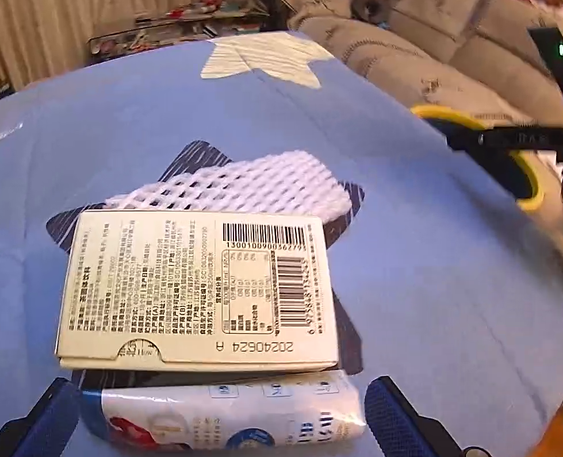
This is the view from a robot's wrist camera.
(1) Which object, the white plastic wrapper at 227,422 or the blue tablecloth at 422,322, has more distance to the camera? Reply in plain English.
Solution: Probably the blue tablecloth.
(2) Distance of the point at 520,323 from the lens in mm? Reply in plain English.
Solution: The camera is 191 millimeters from the point at 520,323.
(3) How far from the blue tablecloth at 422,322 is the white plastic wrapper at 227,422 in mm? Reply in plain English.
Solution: Roughly 123 millimeters.
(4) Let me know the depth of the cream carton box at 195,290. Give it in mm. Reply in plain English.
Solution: The cream carton box at 195,290 sits about 137 millimeters away.
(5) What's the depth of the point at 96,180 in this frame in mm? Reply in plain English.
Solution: Depth: 242 millimeters.
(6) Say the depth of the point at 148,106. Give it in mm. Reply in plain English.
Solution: The camera is 328 millimeters from the point at 148,106.
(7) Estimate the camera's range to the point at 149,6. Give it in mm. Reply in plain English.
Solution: About 2228 millimeters from the camera.
